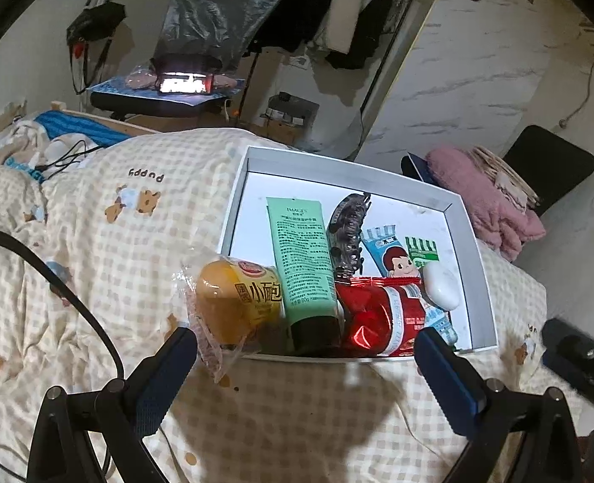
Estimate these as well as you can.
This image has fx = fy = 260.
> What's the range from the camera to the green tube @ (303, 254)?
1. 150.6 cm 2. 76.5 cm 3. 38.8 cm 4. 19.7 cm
4. 19.7 cm
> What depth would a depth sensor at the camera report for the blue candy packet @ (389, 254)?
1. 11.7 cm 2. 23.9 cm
2. 23.9 cm
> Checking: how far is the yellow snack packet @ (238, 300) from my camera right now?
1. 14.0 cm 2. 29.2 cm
1. 14.0 cm
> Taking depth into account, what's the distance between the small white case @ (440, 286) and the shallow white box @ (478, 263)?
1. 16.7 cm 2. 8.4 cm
2. 8.4 cm
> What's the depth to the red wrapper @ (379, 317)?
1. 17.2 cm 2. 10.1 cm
1. 17.2 cm
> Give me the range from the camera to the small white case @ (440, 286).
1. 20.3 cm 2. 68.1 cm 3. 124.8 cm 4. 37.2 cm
1. 20.3 cm
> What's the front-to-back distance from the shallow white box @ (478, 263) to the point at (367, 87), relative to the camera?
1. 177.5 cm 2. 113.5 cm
2. 113.5 cm
